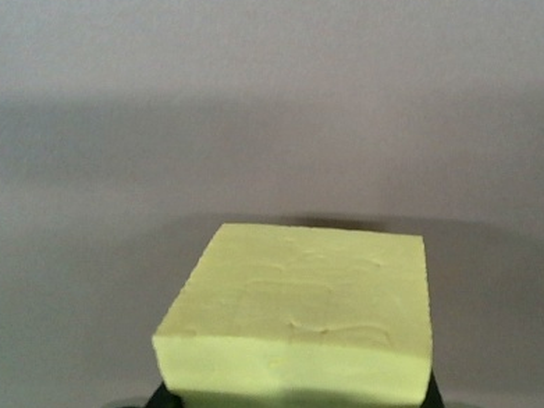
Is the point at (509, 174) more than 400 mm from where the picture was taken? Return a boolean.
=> false
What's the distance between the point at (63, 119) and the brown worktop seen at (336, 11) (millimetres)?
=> 104 mm
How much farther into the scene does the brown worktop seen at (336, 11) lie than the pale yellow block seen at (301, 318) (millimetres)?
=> 49 mm
